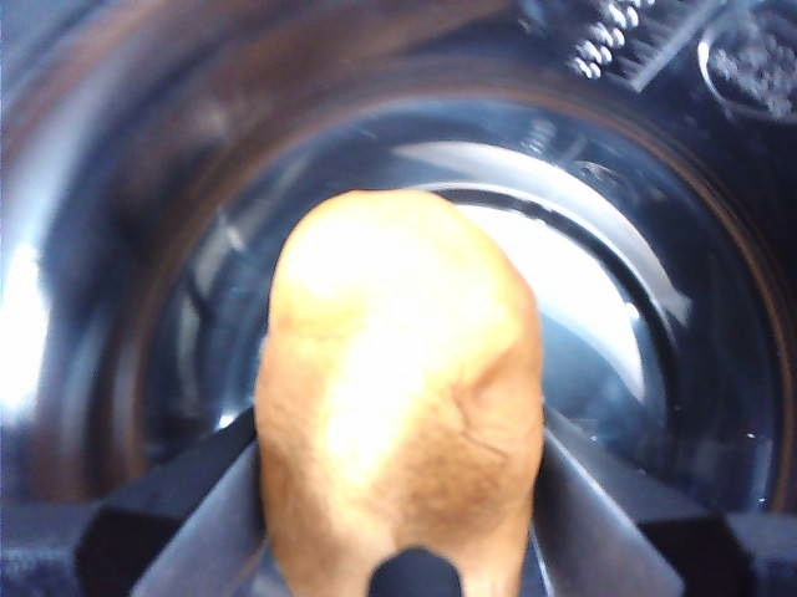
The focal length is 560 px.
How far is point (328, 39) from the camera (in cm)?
14.8
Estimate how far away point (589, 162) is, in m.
0.181
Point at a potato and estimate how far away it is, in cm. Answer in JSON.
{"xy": [399, 412], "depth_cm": 8.2}
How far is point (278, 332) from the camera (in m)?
0.096
